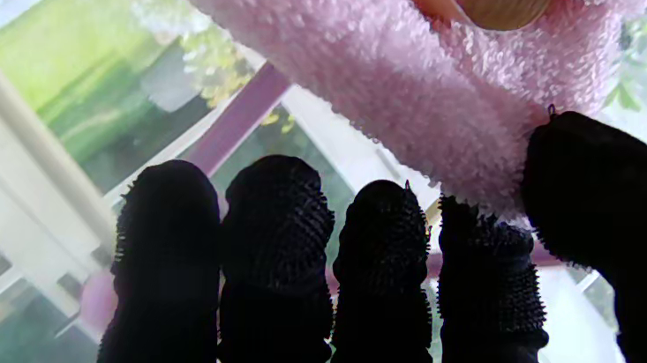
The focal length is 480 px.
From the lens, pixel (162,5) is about 50 cm away.
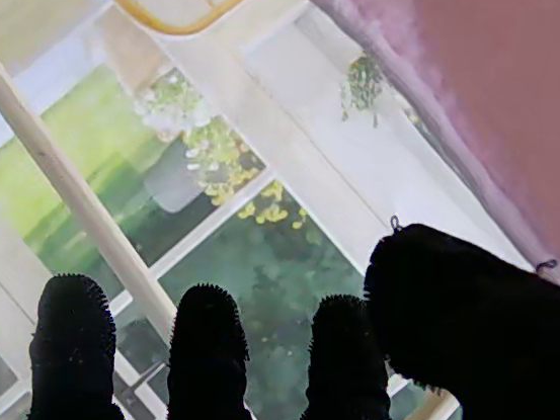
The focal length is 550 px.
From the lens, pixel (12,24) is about 42 cm away.
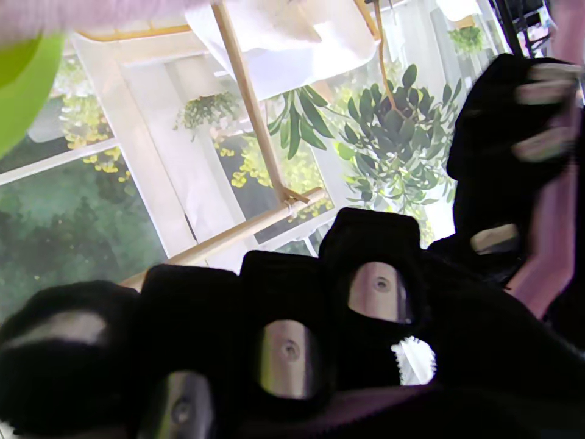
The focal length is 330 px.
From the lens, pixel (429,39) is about 69 cm away.
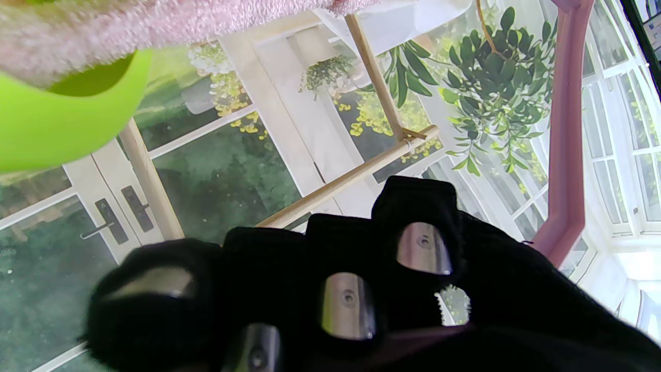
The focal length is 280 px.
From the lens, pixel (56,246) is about 41 cm away.
